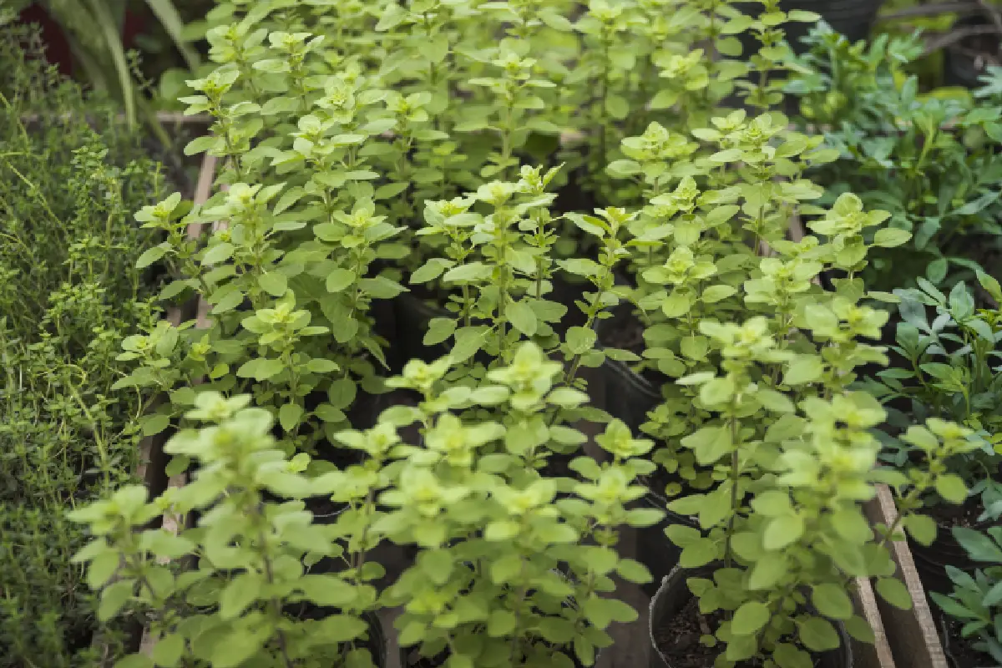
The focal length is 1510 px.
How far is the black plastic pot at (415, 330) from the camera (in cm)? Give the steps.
Edge pixels: (405, 292), (405, 363)
True size ~ 5.6 cm
Apparent size = 363 - 292 = 71 px
Depth = focal length * true size / apparent size = 1510 * 5.6 / 71 = 119.1 cm
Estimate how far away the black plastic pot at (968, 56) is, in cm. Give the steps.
Edge pixels: (972, 16), (972, 87)
True size ~ 8.9 cm
Apparent size = 87 - 16 = 71 px
Depth = focal length * true size / apparent size = 1510 * 8.9 / 71 = 189.3 cm
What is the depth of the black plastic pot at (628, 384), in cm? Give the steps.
Edge pixels: (622, 303), (636, 433)
True size ~ 9.7 cm
Apparent size = sqrt((636 - 622)**2 + (433 - 303)**2) = 131 px
Depth = focal length * true size / apparent size = 1510 * 9.7 / 131 = 111.8 cm
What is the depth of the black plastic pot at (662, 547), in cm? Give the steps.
Edge pixels: (687, 516), (647, 594)
True size ~ 6.2 cm
Apparent size = sqrt((687 - 647)**2 + (594 - 516)**2) = 88 px
Depth = focal length * true size / apparent size = 1510 * 6.2 / 88 = 106.4 cm
